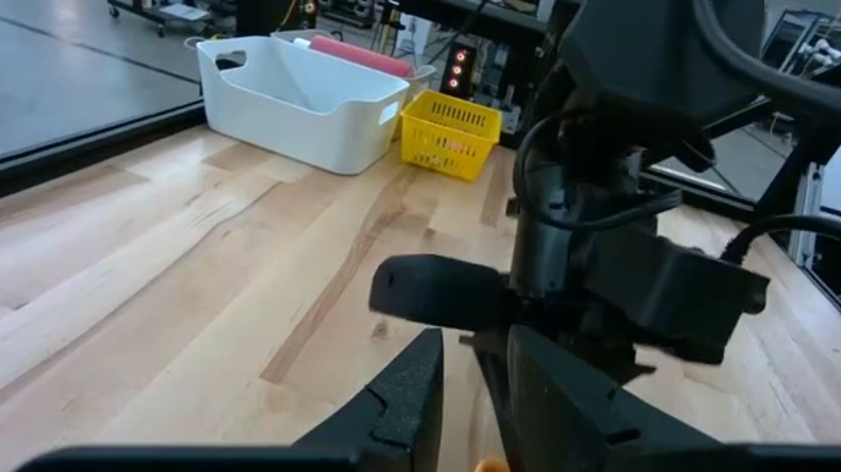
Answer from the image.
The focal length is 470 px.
**Question:** Estimate the straight-line distance from the gripper tips to the yellow basket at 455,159. Roughly is fine.
**Answer:** approx. 45cm

**Question:** Lateral shift needed to align the end effector with the white bin at 260,106? Roughly is fine.
**Answer:** left by 18cm

**Question:** distance camera the white bin at 260,106
Roughly is fine.
**Answer:** approx. 46cm

**Question:** The white bin at 260,106: how far above or below the gripper axis, as the wrist camera sees it? Roughly is fine.
**Answer:** up by 5cm

